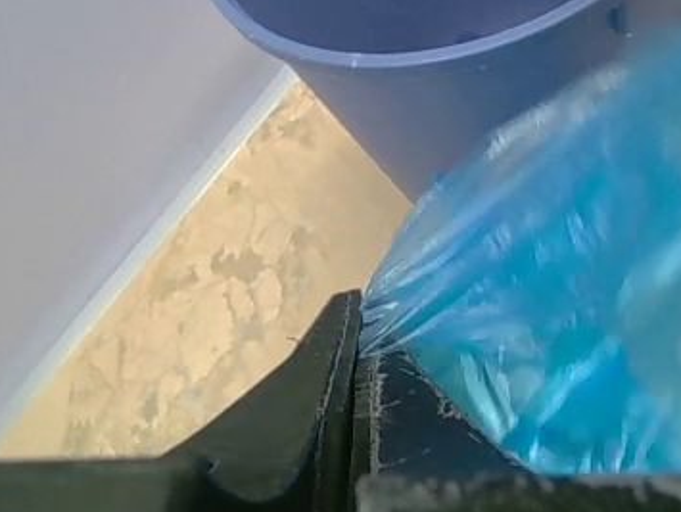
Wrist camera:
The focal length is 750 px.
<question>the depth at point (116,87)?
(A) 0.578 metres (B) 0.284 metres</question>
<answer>A</answer>
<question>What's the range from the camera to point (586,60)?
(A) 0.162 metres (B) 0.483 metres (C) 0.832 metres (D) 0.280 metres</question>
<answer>D</answer>
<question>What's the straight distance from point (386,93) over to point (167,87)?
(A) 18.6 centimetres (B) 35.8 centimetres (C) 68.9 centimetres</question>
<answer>B</answer>
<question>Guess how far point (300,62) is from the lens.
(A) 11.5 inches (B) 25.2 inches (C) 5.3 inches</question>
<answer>A</answer>
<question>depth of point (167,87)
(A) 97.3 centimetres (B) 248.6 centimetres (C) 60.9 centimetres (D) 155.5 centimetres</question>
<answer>C</answer>
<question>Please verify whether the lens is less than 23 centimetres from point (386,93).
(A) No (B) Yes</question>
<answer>A</answer>
